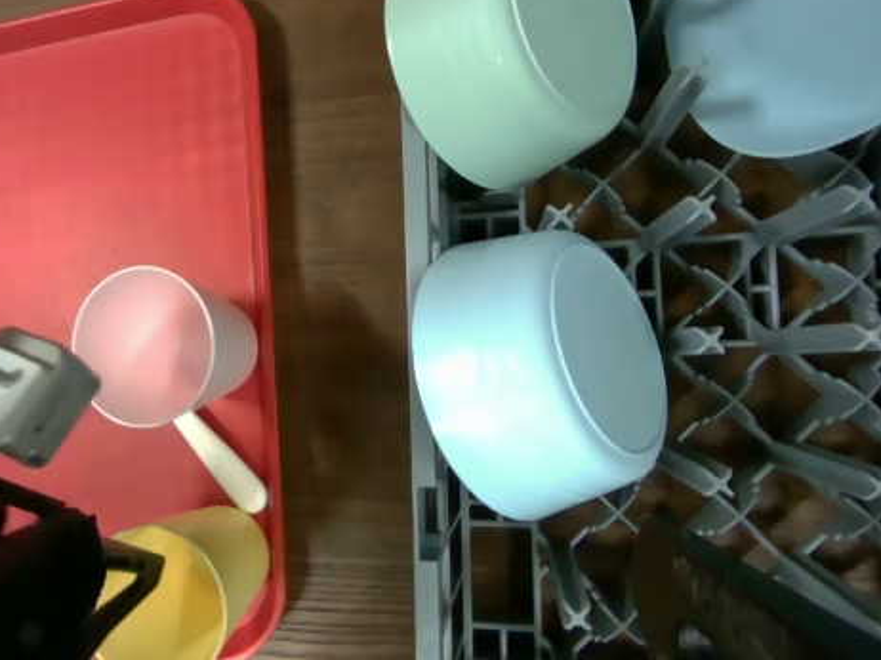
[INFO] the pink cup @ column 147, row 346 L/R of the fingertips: left
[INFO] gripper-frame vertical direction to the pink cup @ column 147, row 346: down
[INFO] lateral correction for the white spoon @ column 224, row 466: left
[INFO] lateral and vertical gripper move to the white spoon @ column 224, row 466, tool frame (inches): left 3, down 6
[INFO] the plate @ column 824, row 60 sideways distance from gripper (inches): right 7
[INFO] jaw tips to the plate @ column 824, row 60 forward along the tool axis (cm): 18
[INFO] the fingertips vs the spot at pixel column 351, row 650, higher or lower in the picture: higher
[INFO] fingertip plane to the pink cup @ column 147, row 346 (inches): 9
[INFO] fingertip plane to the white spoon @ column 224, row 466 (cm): 22
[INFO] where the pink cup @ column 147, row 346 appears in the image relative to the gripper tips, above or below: above
